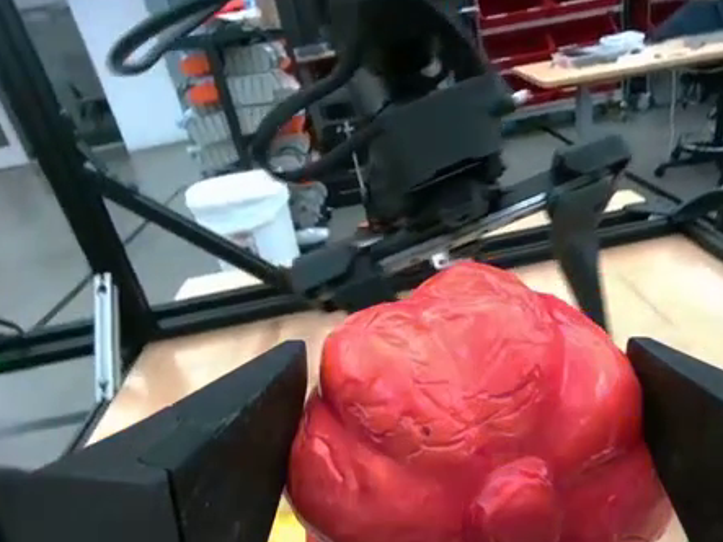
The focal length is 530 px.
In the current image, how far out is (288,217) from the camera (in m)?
2.460

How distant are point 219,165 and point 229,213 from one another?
0.448 m

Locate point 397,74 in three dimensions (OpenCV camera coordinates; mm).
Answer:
(18, -97, 259)

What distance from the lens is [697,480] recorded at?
0.254ft

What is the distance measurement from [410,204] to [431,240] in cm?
2.6

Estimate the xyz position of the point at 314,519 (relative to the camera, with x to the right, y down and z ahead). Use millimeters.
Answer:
(-7, 41, 87)

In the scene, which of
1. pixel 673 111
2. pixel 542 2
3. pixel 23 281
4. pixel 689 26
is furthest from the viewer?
pixel 542 2

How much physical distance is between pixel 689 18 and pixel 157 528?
3.478 m

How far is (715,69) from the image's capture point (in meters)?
2.613

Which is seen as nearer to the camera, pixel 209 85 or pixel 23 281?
pixel 209 85

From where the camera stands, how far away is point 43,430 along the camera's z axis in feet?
6.758

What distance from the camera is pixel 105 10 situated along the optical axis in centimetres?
474.6

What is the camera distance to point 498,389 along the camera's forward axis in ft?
0.272

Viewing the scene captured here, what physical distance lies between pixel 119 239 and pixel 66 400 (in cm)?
185.9

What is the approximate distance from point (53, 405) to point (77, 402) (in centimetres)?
10.4

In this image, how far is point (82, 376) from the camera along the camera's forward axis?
2.351m

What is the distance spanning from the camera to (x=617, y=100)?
161.49 inches

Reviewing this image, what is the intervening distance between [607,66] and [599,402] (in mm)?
2689

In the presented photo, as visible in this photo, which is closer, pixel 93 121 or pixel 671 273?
pixel 671 273

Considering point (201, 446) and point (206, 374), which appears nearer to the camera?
point (201, 446)

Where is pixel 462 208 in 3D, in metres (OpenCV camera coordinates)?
(0.050, -0.031, 0.256)

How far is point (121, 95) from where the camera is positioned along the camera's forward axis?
491.4cm

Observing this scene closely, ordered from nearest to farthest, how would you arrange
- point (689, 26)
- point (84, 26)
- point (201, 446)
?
point (201, 446) < point (689, 26) < point (84, 26)
